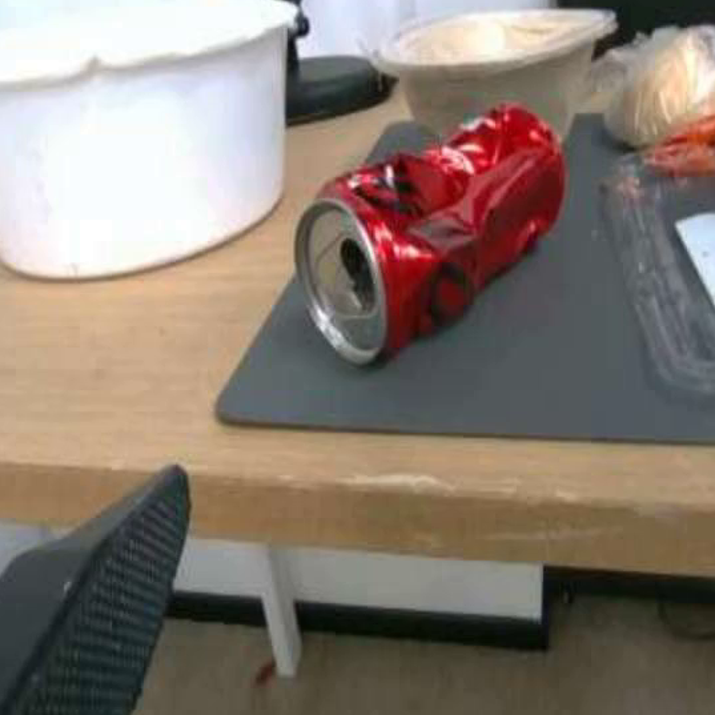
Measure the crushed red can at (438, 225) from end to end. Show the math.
Real size ~ 14.1 cm
Edges: (302, 300), (564, 157)
Size in pixels = sqrt((564 - 302)**2 + (300 - 157)**2) = 298 px
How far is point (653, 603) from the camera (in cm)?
119.4
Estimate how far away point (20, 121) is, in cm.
33.1
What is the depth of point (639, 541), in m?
0.22
